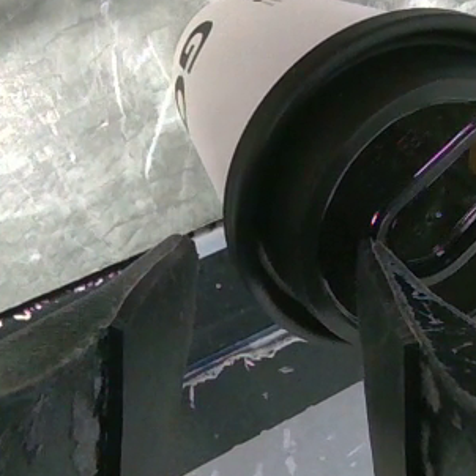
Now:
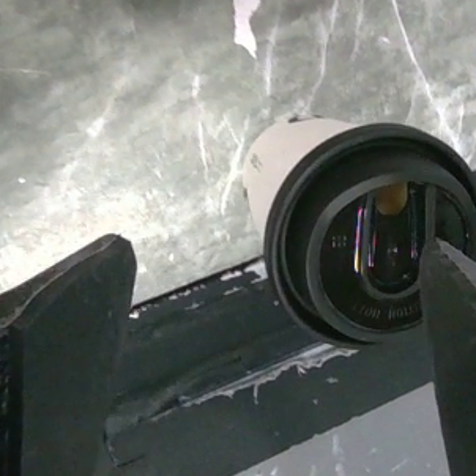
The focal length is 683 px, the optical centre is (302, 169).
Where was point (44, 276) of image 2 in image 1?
on the gripper
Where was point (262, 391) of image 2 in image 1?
[199, 392]
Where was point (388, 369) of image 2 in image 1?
[352, 351]
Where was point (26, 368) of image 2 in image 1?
on the gripper
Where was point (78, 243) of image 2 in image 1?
out of view
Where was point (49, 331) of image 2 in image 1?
on the gripper
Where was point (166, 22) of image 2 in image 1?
out of view
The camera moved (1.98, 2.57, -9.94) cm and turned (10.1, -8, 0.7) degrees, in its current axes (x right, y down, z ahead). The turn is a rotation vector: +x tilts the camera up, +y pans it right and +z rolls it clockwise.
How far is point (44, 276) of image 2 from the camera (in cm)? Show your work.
In image 1: it moves with the camera, so can't triangulate
Depth by eye ≈ 11.6 cm
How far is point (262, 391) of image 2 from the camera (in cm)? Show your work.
In image 1: (199, 392)
Lens distortion: small
Without the rotation = (199, 392) rotated by (-10.1, 8, -0.7) degrees = (295, 532)
Disparity in y = 532 - 391 = 141 px
Pixels from centre = 532 - 169 = 363 px
Depth = (focal length · move down - pixels from centre · move ahead) / disparity = (683 · 2.57 - 363 · (-9.94)) / 141 = (1755.31 - (-3608.22)) / 141 = 5363.53 / 141 = 38.0 cm
